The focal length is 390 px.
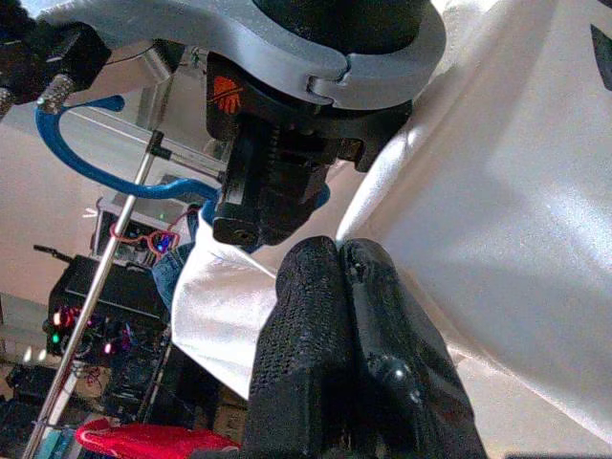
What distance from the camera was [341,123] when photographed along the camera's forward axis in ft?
0.35

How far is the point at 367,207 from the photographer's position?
0.346ft

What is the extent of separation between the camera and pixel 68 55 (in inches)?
3.44

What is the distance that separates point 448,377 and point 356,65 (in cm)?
7.0

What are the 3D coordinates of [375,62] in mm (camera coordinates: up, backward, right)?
(40, -91, 17)

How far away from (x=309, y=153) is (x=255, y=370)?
0.260 ft

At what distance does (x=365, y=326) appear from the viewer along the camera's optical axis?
0.204 ft

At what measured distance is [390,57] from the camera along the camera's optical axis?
9.3cm

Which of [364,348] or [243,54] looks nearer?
[364,348]

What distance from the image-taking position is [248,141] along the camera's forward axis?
0.12 meters

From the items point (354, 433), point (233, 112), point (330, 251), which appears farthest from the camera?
point (233, 112)

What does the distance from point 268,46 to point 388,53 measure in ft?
0.10

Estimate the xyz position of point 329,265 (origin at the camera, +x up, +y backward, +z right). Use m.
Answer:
(-0.007, -0.077, 0.005)

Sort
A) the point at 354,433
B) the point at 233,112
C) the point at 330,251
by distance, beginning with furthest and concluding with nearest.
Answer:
the point at 233,112 > the point at 330,251 > the point at 354,433

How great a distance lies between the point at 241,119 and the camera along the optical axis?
0.12m

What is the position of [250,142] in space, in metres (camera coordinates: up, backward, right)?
(0.028, -0.122, -0.018)

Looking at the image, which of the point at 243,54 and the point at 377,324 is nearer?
the point at 377,324

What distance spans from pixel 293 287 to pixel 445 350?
29 mm

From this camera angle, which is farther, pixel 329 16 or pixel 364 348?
pixel 329 16

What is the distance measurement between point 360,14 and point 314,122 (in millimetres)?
30

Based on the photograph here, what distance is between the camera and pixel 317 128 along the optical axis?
0.11 m

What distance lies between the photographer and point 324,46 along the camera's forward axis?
8.9 centimetres
